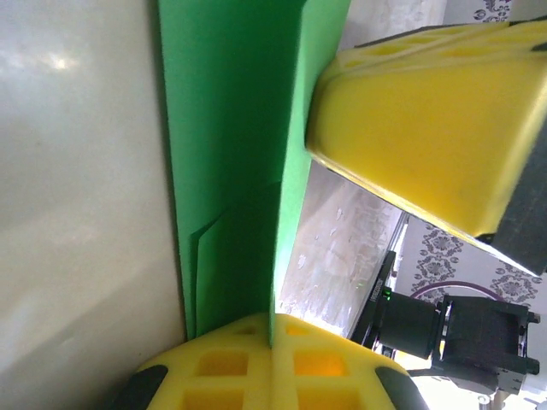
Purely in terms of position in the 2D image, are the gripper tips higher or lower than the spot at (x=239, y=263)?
The gripper tips are lower in the 2D image.
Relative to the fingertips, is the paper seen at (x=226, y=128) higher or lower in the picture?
In the picture, the paper seen at (x=226, y=128) appears higher than the fingertips.
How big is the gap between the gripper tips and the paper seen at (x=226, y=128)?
The separation between the fingertips and the paper seen at (x=226, y=128) measures 0.059 metres.
